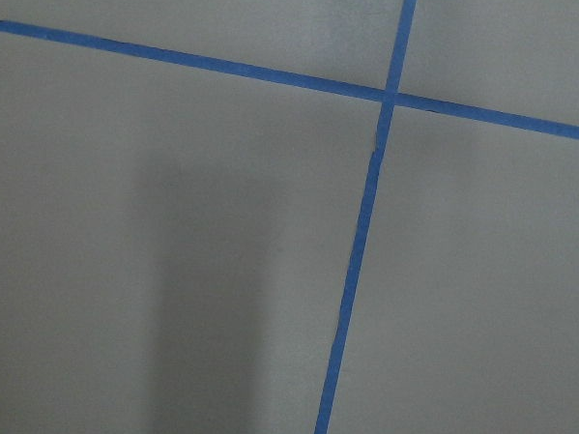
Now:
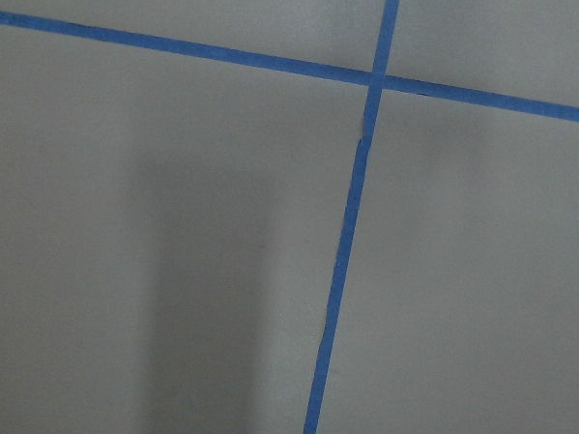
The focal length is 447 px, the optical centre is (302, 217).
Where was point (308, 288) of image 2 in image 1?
[322, 290]
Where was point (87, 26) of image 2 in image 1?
[120, 42]
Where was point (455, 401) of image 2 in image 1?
[460, 401]
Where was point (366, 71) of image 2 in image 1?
[380, 88]
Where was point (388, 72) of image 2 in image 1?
[400, 89]
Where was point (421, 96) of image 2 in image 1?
[430, 112]
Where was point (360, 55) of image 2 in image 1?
[374, 74]
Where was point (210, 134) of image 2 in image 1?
[232, 144]
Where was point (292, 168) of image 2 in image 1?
[309, 177]
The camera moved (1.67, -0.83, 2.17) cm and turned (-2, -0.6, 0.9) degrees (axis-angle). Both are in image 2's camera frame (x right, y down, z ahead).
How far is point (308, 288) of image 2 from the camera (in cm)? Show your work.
In image 1: (322, 290)
Lens distortion: small
Corrected for the turn = (322, 290) rotated by (2, 0.6, -0.9) degrees = (328, 274)
Parallax in x = 328 - 308 = 20 px
Pixels from centre = 328 - 302 = 26 px
Depth = (focal length * move right - pixels from centre * move ahead) / parallax = (447 * 1.67 - 26 * 2.17) / 20 = (746.49 - 56.42) / 20 = 690.07 / 20 = 34.5 cm
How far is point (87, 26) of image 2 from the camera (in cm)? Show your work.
In image 1: (120, 42)
Lens distortion: small
Corrected for the turn = (120, 42) rotated by (2, 0.6, -0.9) degrees = (120, 27)
Parallax in x = 120 - 87 = 33 px
Pixels from centre = 120 - 302 = -182 px
Depth = (focal length * move right - pixels from centre * move ahead) / parallax = (447 * 1.67 - (-182) * 2.17) / 33 = (746.49 - (-394.94)) / 33 = 1141.43 / 33 = 34.6 cm
